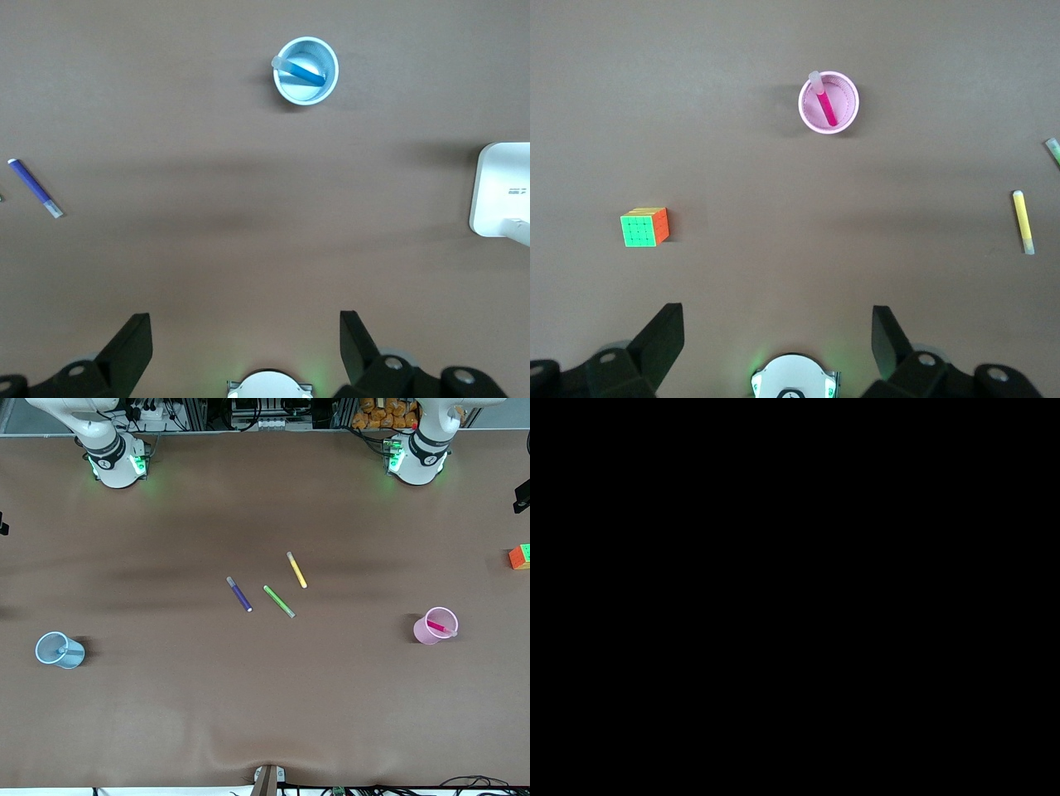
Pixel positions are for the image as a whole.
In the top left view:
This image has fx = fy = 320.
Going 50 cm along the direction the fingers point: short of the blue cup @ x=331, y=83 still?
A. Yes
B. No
B.
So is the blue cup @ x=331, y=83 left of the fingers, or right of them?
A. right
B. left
A.
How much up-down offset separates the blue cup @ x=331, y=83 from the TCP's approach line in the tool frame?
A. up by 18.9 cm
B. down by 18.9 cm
A.
